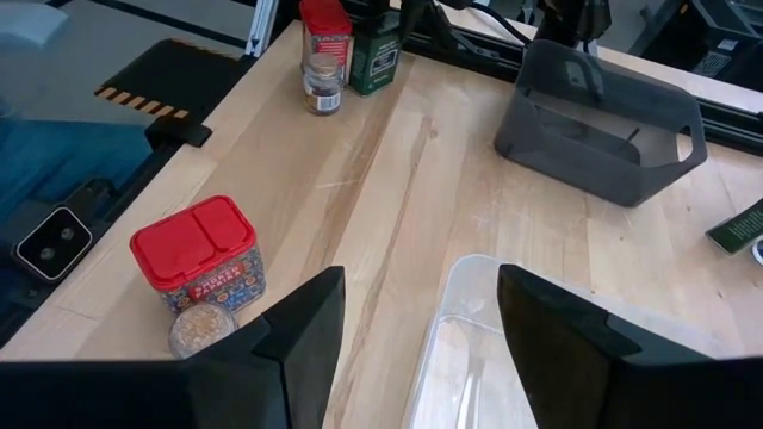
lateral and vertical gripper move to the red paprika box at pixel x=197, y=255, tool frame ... left: 12.3 cm; down: 4.9 cm
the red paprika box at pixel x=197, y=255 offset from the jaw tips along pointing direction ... 11.3 cm
